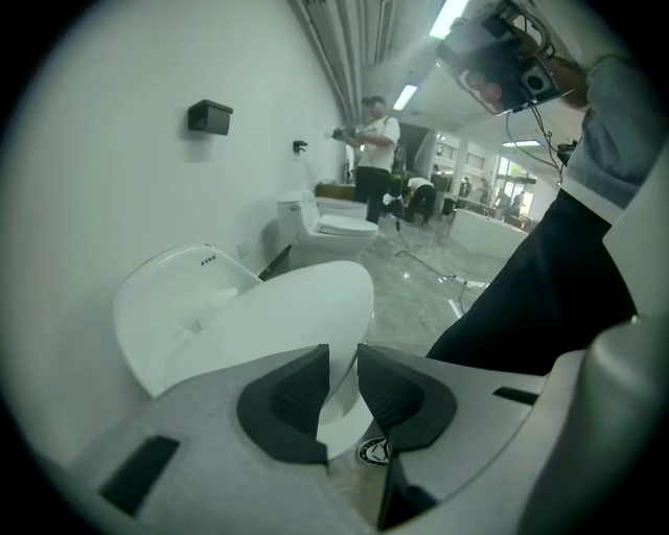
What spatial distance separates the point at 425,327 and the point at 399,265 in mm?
768

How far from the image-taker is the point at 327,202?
1.739 meters

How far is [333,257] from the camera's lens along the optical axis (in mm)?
1190

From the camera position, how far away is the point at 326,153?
2.396 m

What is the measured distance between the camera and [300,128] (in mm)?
1301

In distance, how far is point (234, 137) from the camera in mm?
606

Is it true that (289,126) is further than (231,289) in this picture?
Yes

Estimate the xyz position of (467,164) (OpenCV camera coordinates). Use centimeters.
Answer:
(383.4, -312.7, 345.0)

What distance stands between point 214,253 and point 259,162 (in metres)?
0.859

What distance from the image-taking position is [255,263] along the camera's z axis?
1.055 meters

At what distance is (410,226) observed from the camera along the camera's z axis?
9.877ft

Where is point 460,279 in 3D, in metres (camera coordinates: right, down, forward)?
(1.217, 0.112, 1.372)

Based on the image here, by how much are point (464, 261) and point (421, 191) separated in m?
1.775

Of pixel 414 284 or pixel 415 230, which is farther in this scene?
pixel 415 230

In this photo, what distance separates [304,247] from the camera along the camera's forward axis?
1.110 metres

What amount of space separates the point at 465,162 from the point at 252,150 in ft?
18.477

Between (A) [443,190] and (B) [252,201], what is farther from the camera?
(A) [443,190]
